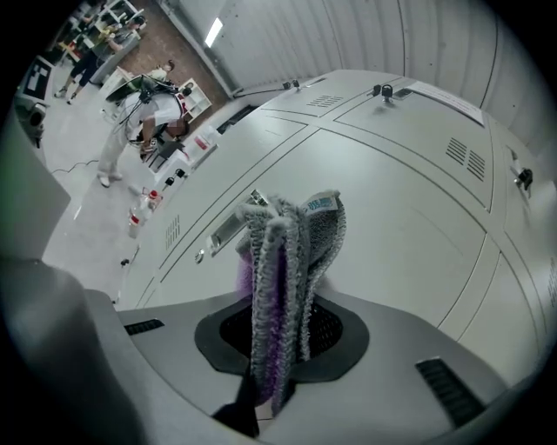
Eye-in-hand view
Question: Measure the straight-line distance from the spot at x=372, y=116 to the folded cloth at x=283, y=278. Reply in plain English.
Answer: The Euclidean distance from the spot at x=372, y=116 to the folded cloth at x=283, y=278 measures 0.269 m.

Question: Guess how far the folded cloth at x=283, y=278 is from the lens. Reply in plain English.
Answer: Seen from the camera, the folded cloth at x=283, y=278 lies at a depth of 0.069 m.

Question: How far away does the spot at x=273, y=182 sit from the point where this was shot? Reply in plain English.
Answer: The depth of the spot at x=273, y=182 is 0.172 m.

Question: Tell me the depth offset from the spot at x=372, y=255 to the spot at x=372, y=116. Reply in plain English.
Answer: Along the optical axis, the spot at x=372, y=116 lies beyond the spot at x=372, y=255 by 0.064 m.

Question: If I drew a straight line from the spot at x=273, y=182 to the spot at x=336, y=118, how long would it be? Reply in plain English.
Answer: Measured point to point, the spot at x=273, y=182 and the spot at x=336, y=118 are 0.166 m apart.

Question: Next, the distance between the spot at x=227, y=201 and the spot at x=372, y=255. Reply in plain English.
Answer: The distance from the spot at x=227, y=201 to the spot at x=372, y=255 is 0.198 m.

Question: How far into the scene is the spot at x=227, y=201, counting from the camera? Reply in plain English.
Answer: Looking through the camera, the spot at x=227, y=201 is about 0.194 m away.

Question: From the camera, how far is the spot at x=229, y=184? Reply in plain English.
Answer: The photo places the spot at x=229, y=184 at a depth of 0.212 m.

